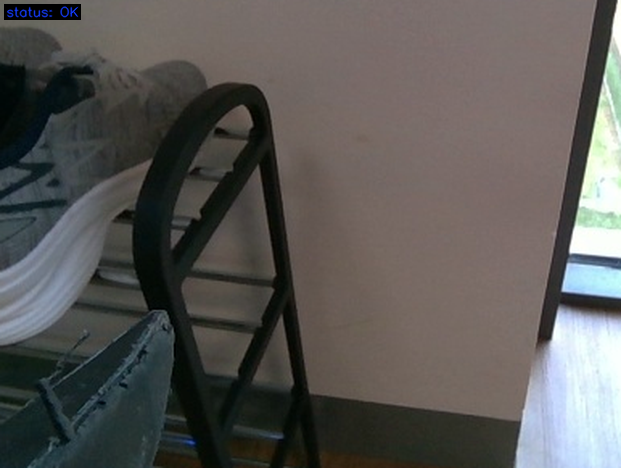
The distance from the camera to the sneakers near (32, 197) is 13.2 in.
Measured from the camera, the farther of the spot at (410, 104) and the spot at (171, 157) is the spot at (410, 104).
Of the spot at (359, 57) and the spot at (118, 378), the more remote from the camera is the spot at (359, 57).
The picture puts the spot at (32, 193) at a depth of 13.2 in.
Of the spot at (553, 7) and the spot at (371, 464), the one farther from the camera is the spot at (371, 464).
